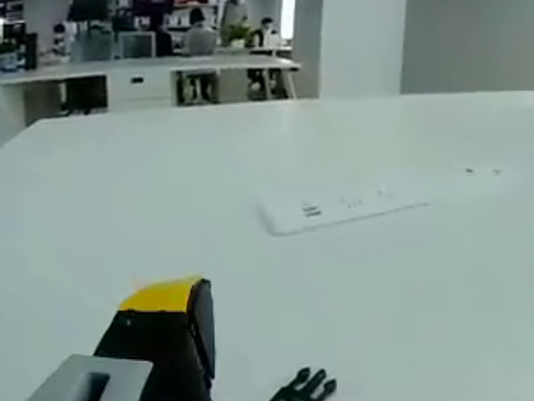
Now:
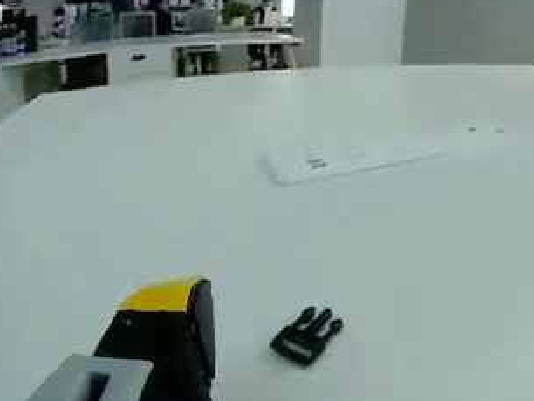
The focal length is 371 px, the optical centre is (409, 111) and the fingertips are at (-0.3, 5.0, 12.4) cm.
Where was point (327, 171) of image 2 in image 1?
[322, 220]
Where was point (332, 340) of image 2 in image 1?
[326, 400]
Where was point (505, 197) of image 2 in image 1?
[501, 245]
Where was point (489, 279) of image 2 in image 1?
[483, 333]
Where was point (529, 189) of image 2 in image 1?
[525, 234]
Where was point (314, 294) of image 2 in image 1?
[309, 354]
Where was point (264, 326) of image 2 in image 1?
[262, 388]
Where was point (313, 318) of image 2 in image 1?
[308, 378]
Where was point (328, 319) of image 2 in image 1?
[323, 380]
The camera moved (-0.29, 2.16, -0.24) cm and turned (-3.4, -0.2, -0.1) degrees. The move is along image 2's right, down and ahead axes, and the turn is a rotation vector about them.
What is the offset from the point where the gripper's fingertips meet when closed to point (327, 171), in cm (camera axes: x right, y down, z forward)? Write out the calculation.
Same point in image 1: (322, 220)
Lens distortion: too large to triangulate
Depth by eye ~ 31.1 cm
Right of the camera ~ -7.1 cm
Down from the camera ~ 5.2 cm
Offset = (right, down, depth) - fingertips = (-7.1, 5.2, 31.1) - (-0.3, 5.0, 12.4) = (-6.8, 0.2, 18.7) cm
Between the fingers? no
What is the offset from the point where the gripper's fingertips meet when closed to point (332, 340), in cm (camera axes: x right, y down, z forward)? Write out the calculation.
Same point in image 1: (326, 400)
Lens distortion: too large to triangulate
Depth by eye ~ 13.6 cm
Right of the camera ~ -3.4 cm
Down from the camera ~ 10.0 cm
Offset = (right, down, depth) - fingertips = (-3.4, 10.0, 13.6) - (-0.3, 5.0, 12.4) = (-3.1, 5.0, 1.2) cm
Between the fingers? no
